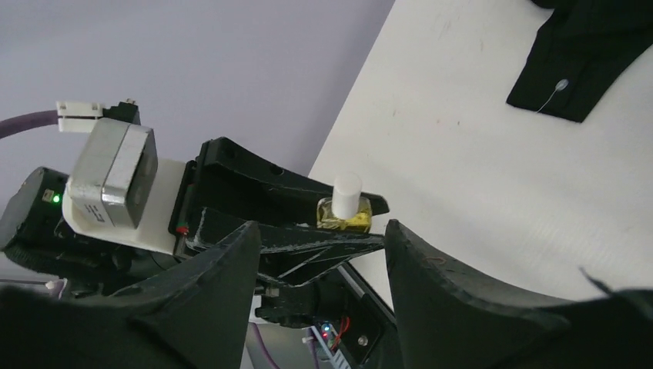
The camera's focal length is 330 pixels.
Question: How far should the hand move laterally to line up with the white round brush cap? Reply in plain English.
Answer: The horizontal offset in the image from the tool tip to the white round brush cap is 13 mm to the right.

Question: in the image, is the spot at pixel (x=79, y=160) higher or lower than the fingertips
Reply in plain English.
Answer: In the image, the spot at pixel (x=79, y=160) appears higher than the fingertips.

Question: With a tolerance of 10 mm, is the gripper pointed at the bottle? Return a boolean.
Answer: False

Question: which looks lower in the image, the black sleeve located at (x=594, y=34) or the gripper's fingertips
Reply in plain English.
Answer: In the image, the gripper's fingertips appear lower than the black sleeve located at (x=594, y=34).

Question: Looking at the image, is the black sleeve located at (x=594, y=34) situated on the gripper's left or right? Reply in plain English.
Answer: To reach the black sleeve, the hand has to go right.

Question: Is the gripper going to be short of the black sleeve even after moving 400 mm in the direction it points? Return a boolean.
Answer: False

